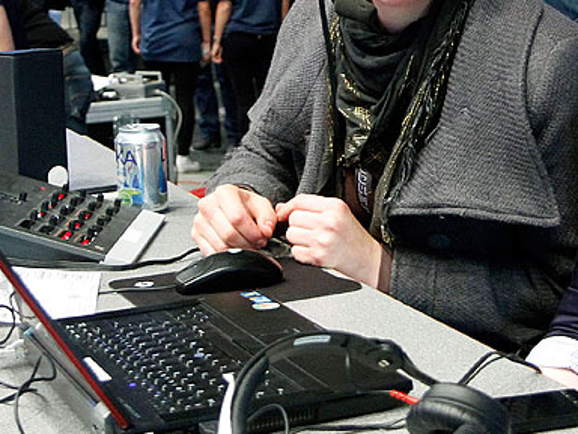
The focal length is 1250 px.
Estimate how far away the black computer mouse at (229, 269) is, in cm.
156.5
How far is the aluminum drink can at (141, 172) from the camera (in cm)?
209.0
